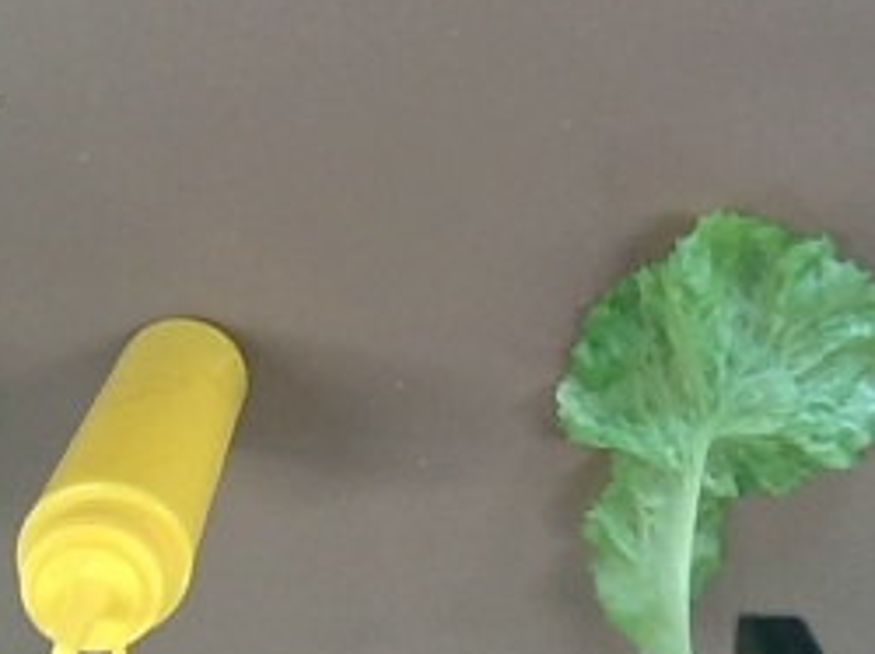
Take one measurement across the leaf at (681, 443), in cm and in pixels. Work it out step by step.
Physical size ≈ 14.5 cm
Edges: (589, 562), (834, 248)
Size in the image = √((834 − 589)² + (562 − 248)²) = 398 px
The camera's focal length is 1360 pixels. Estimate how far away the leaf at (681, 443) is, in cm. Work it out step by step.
Distance = focal length × physical size / size in the image = 1360 × 14.5 / 398 = 49.5 cm
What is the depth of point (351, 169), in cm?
48.0
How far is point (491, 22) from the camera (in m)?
0.467
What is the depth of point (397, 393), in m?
0.502
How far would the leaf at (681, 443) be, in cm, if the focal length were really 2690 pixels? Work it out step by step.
Distance = focal length × physical size / size in the image = 2690 × 14.5 / 398 = 98.0 cm
